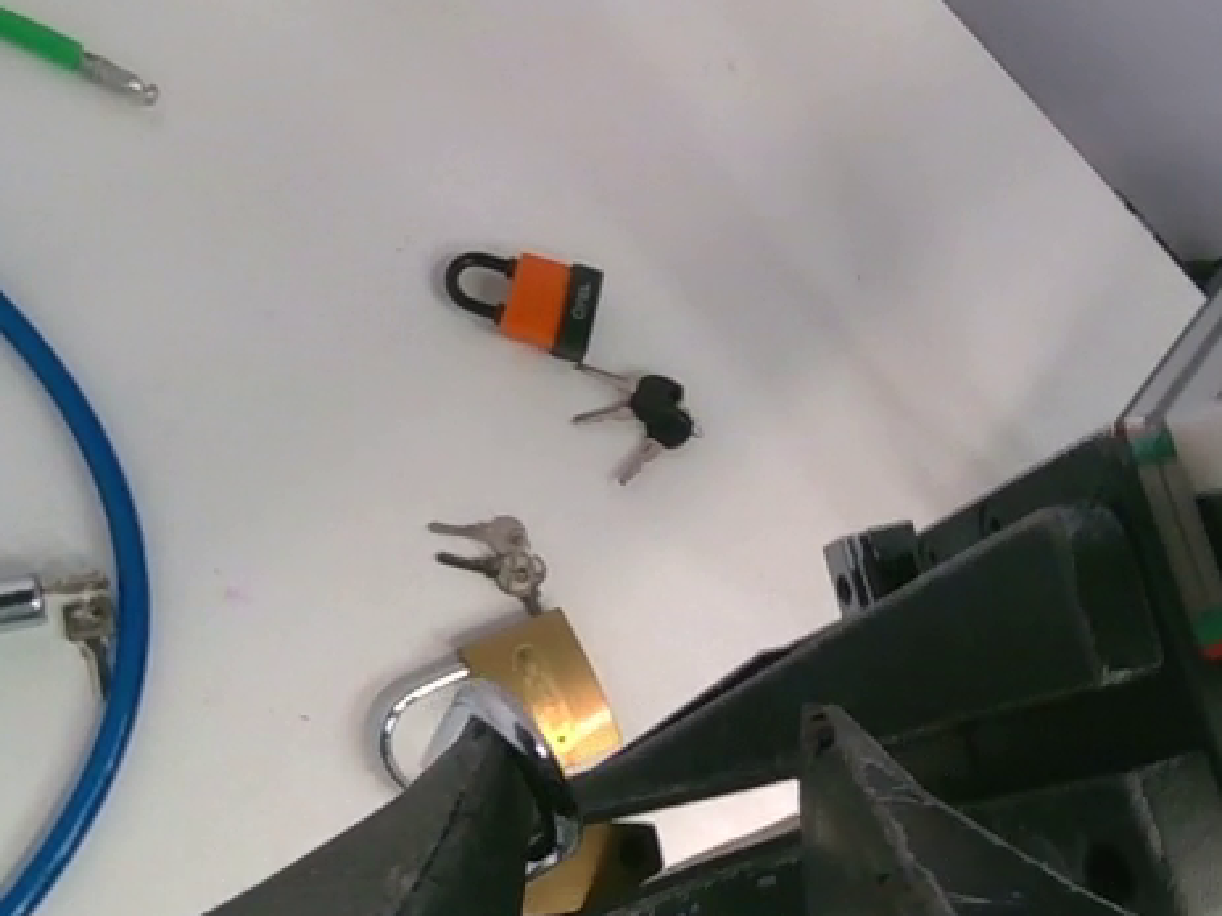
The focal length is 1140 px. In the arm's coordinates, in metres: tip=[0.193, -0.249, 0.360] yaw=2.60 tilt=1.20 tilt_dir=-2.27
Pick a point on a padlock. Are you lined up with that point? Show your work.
Padlock: at (550, 307)
Where the gripper would land if lowered straight down: (354, 866)
Gap right in the image ≈ 0.069 m
Gap up in the image ≈ 0.258 m
Image right, in the arm's axes = (cos(yaw), sin(yaw)) = (cos(2.60), sin(2.60)) = (-0.857, 0.516)
Image up, in the arm's axes = (-sin(yaw), cos(yaw)) = (-0.516, -0.857)
Move = gap right * image right + gap up * image up = 0.069 * (-0.857, 0.516) + 0.258 * (-0.516, -0.857) = (-0.192, -0.186) m
Goal = tip + move = (0.193, -0.249) + (-0.192, -0.186) = (0.001, -0.435) m
Length of the move = sqrt((-0.192)^2 + (-0.186)^2) = 0.267 m
Lined up (within 0.02 m)? 0.267 >= 0.02, so no
